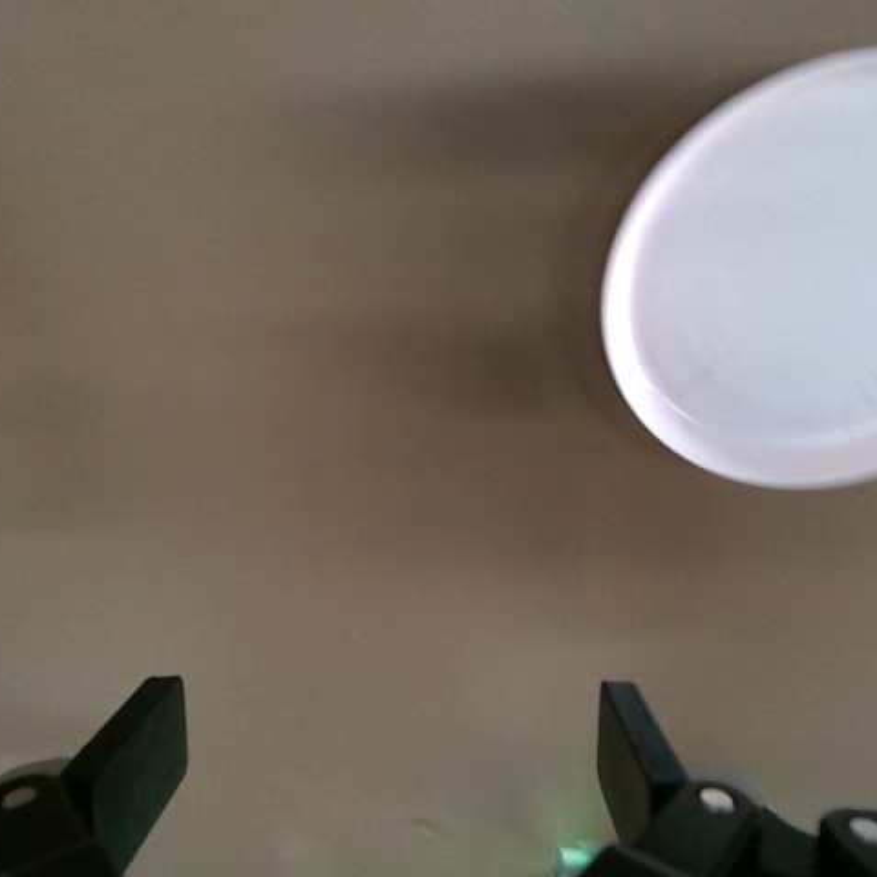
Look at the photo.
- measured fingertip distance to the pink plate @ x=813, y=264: 25.5 centimeters
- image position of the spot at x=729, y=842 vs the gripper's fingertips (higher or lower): lower
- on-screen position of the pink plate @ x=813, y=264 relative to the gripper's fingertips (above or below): above
